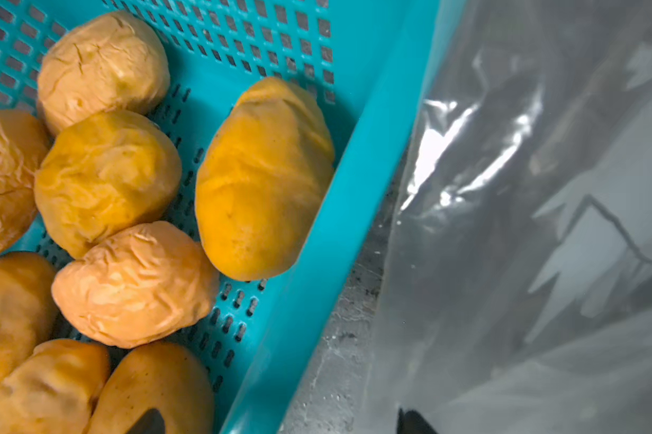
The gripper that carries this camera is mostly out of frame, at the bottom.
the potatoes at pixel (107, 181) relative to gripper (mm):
left by 89 / up by 27 / forward by 101
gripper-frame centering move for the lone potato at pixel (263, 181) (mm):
left by 10 / up by 38
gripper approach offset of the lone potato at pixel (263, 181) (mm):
72
